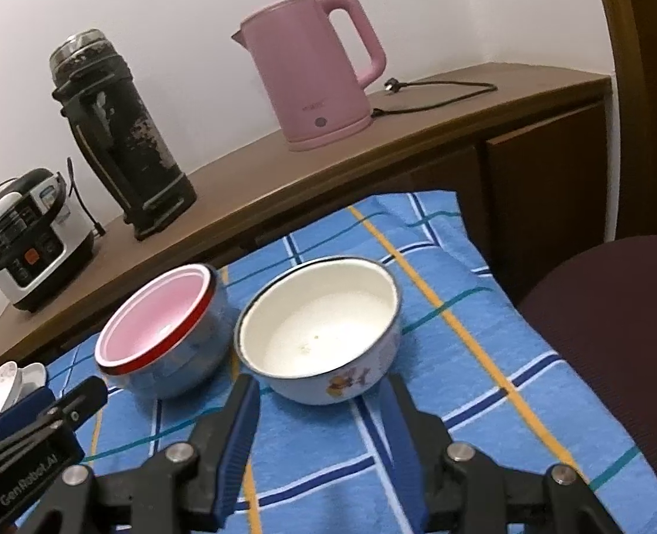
Looking at point (406, 467) and point (367, 121), the one further back is point (367, 121).
Comparing point (450, 463) and point (488, 141), the more distant object is point (488, 141).
Measured point to point, point (450, 463) and point (488, 141) are 48.0 cm apart.
The direct distance between point (235, 418) and point (341, 141) works out to 46.2 cm.
From where the picture was taken, point (235, 418) is about 8.8 cm away.
